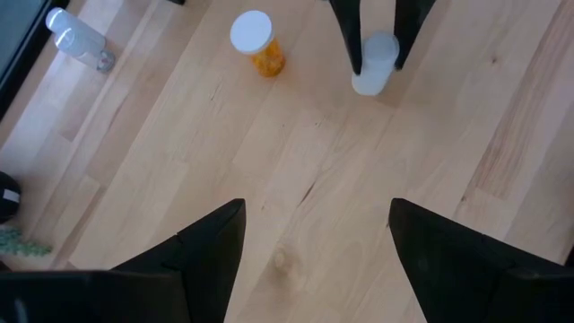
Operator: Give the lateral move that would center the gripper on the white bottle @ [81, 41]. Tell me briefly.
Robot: Around 28.4 centimetres left.
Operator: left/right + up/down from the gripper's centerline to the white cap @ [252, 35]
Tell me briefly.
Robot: 4.9 centimetres left and 7.8 centimetres up in the gripper's frame.
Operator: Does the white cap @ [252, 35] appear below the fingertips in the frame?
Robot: No.
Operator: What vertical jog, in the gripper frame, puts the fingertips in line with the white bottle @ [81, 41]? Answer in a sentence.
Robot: It's 7.8 centimetres up.
